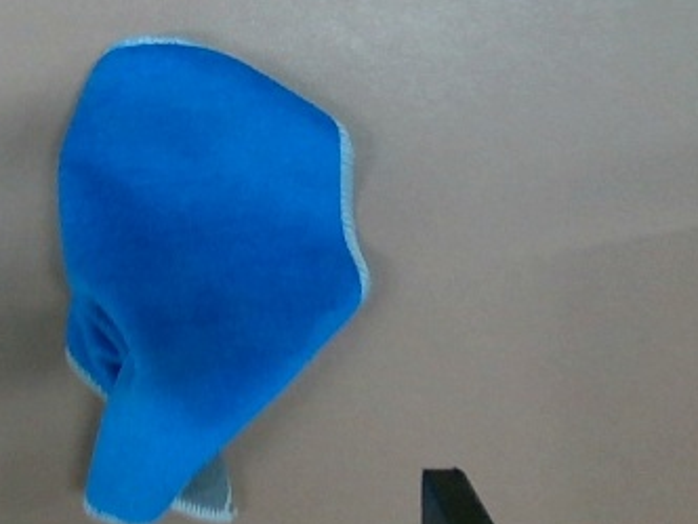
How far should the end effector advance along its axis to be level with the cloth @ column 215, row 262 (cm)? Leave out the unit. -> 21.6
